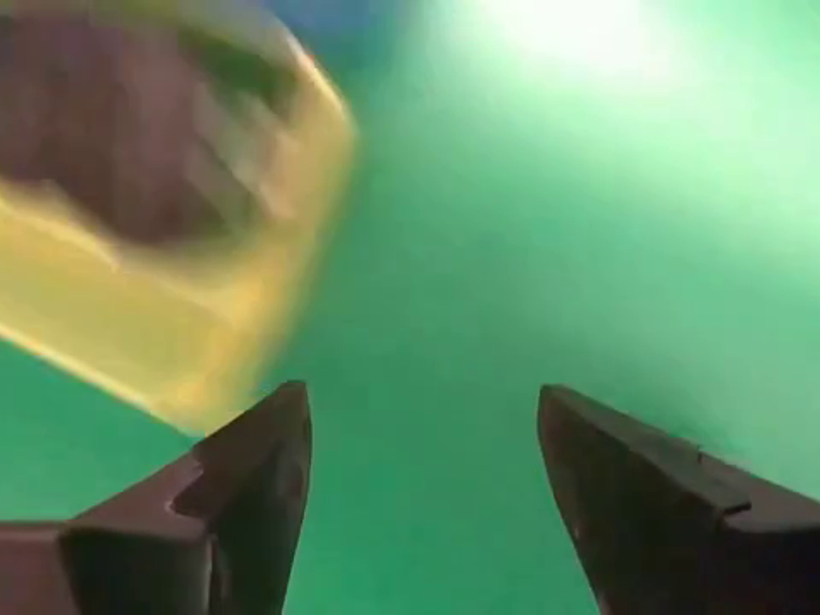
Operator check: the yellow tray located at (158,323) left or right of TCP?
Left.

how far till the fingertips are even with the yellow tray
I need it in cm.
About 12.0 centimetres.

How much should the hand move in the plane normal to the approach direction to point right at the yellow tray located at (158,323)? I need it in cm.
Left 10.1 centimetres, down 3.1 centimetres.

